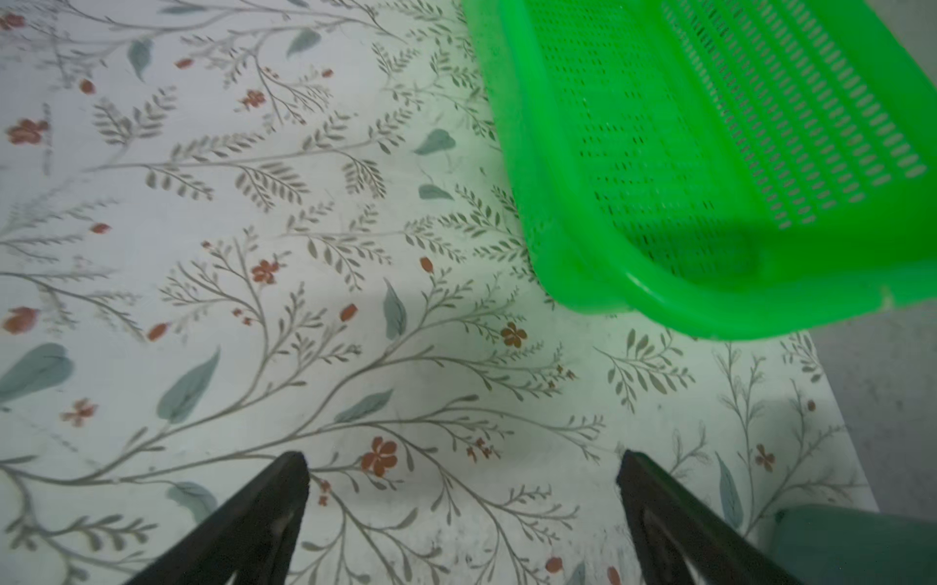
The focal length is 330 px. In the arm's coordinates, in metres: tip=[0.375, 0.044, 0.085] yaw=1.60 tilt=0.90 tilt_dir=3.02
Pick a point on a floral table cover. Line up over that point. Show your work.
Floral table cover: pixel (268, 279)
Going straight down, the gripper lands at: (435, 459)
Error right in the picture ≈ -0.090 m
Error up in the picture ≈ 0.080 m
Picture right, in the arm's axes = (cos(yaw), sin(yaw)) = (cos(1.60), sin(1.60)) = (-0.029, 1.000)
Picture up, in the arm's axes = (-sin(yaw), cos(yaw)) = (-1.000, -0.029)
Move = error right * picture right + error up * picture up = -0.090 * (-0.029, 1.000) + 0.080 * (-1.000, -0.029) = (-0.077, -0.092) m
Target = tip + move = (0.375, 0.044) + (-0.077, -0.092) = (0.298, -0.048) m
Length of the move = sqrt((-0.077)^2 + (-0.092)^2) = 0.120 m
Lined up already (within 0.02 m)? 0.120 >= 0.02, so no
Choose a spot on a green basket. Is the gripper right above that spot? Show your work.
Green basket: pixel (720, 135)
Going straight down, the gripper lands at: (435, 459)
Error right in the picture ≈ 0.234 m
Error up in the picture ≈ 0.227 m
Picture right, in the arm's axes = (cos(yaw), sin(yaw)) = (cos(1.60), sin(1.60)) = (-0.029, 1.000)
Picture up, in the arm's axes = (-sin(yaw), cos(yaw)) = (-1.000, -0.029)
Move = error right * picture right + error up * picture up = 0.234 * (-0.029, 1.000) + 0.227 * (-1.000, -0.029) = (-0.234, 0.227) m
Target = tip + move = (0.375, 0.044) + (-0.234, 0.227) = (0.141, 0.271) m
Length of the move = sqrt((-0.234)^2 + 0.227^2) = 0.326 m
Lined up (within 0.02 m)? 0.326 >= 0.02, so no
